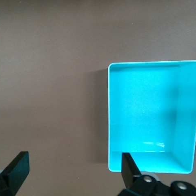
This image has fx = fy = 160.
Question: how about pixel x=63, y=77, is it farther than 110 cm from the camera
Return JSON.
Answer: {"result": false}

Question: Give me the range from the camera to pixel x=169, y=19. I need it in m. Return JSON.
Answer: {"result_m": 0.490}

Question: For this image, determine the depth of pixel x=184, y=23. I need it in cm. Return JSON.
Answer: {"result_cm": 49.1}

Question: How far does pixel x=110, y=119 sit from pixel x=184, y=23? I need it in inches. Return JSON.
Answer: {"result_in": 14.8}

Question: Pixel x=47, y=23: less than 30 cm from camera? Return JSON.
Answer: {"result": false}

